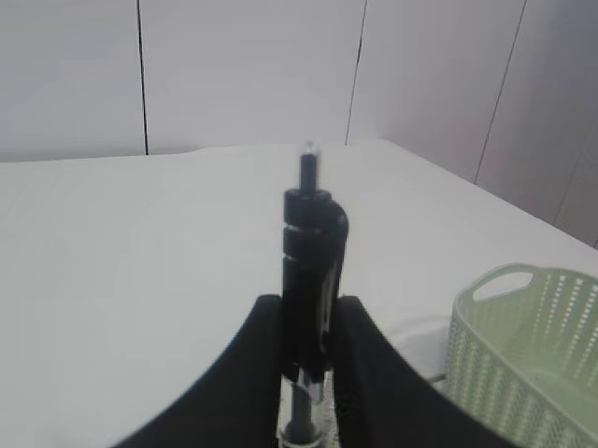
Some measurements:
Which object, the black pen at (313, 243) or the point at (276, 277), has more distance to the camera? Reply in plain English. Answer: Comparing the black pen at (313, 243) with the point at (276, 277), the object at greater depth is the point at (276, 277).
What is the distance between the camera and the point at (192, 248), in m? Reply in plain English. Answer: Looking through the camera, the point at (192, 248) is about 0.52 m away.
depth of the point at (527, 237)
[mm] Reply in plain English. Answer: The estimated depth of the point at (527, 237) from the camera is 624 mm.
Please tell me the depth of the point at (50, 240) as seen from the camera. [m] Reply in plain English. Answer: The camera is separated from the point at (50, 240) by 0.51 m.
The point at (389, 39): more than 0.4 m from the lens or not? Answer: Yes.
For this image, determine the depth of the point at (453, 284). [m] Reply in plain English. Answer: The range from the camera to the point at (453, 284) is 0.50 m.
